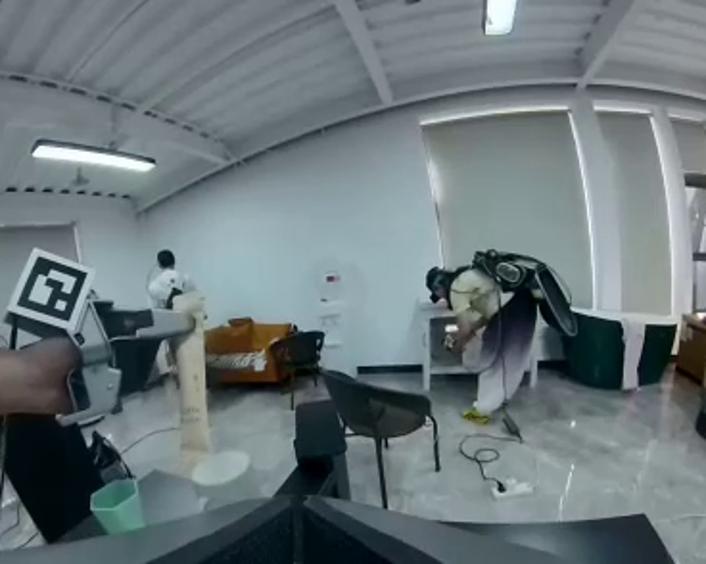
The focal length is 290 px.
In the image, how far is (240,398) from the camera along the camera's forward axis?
2.687 metres

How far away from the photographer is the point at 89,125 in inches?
68.14

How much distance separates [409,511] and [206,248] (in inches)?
143.89

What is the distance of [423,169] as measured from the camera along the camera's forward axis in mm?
2961

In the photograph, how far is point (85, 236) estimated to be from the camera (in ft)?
9.854

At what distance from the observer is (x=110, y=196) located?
337.5 centimetres

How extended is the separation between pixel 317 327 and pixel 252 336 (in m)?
0.886

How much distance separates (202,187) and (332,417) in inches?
159.61

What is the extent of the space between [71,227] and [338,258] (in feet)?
11.724

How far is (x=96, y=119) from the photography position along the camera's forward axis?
5.643 feet

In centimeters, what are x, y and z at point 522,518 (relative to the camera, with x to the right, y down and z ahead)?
(79.1, 96.1, 92.6)

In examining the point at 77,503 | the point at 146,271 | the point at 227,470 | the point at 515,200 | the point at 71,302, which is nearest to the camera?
the point at 71,302

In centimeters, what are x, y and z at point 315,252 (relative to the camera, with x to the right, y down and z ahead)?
(-40.4, -33.3, 322.5)

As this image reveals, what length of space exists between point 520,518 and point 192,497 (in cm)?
134.4

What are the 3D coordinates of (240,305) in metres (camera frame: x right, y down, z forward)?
(-1.408, 0.270, 3.489)

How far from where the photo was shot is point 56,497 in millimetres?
627

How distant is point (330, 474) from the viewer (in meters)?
0.241

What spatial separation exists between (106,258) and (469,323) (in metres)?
4.432

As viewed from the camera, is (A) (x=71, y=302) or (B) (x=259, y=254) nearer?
(A) (x=71, y=302)

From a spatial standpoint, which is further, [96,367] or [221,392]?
[221,392]

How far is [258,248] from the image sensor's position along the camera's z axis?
133.14 inches

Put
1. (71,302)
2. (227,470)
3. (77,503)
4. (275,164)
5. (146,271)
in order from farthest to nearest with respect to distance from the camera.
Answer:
1. (146,271)
2. (275,164)
3. (77,503)
4. (227,470)
5. (71,302)

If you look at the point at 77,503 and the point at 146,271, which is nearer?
the point at 77,503
